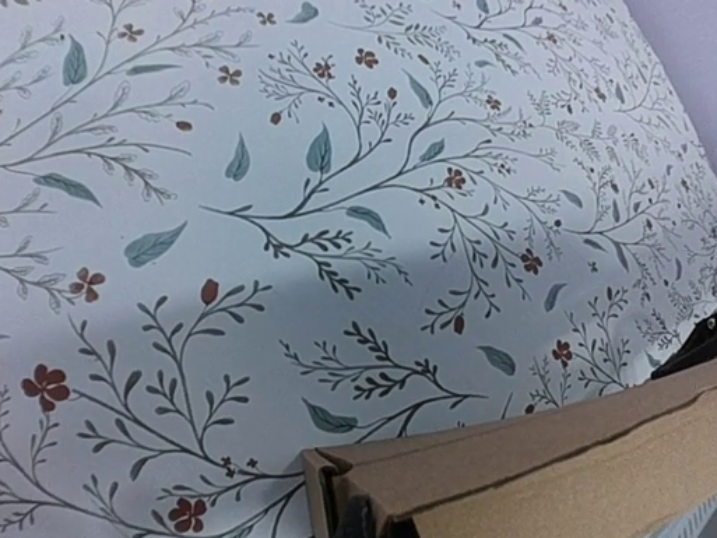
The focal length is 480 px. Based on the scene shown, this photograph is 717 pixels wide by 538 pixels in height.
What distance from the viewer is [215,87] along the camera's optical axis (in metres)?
0.232

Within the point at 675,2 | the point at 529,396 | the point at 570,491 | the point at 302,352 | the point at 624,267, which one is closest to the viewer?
the point at 570,491

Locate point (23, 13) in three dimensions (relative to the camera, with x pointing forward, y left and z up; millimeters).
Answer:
(192, 186, 141)

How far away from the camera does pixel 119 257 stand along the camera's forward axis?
18.8 centimetres

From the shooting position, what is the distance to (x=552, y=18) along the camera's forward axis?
427 mm

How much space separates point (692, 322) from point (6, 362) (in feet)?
1.706

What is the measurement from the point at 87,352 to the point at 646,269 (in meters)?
0.410

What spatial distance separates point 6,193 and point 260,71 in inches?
5.85

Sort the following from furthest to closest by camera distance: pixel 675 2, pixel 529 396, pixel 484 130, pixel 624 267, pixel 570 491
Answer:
pixel 675 2, pixel 624 267, pixel 484 130, pixel 529 396, pixel 570 491

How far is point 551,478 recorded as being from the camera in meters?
0.122

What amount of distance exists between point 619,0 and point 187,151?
27.28 inches

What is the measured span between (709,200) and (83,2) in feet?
2.195

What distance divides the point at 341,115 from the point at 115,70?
128 mm

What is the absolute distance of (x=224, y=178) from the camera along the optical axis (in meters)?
0.220

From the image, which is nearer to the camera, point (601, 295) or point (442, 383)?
point (442, 383)

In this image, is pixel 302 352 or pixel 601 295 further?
pixel 601 295

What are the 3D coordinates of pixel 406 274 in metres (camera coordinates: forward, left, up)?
(0.249, -0.025, -0.003)

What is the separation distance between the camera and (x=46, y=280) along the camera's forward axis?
0.171 m

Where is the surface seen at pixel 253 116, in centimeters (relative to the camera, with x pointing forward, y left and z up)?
(23.7, 5.5, 8.0)

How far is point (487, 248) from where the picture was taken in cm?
28.1

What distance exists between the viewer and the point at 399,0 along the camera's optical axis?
0.320 meters

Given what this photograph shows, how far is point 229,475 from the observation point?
182 millimetres
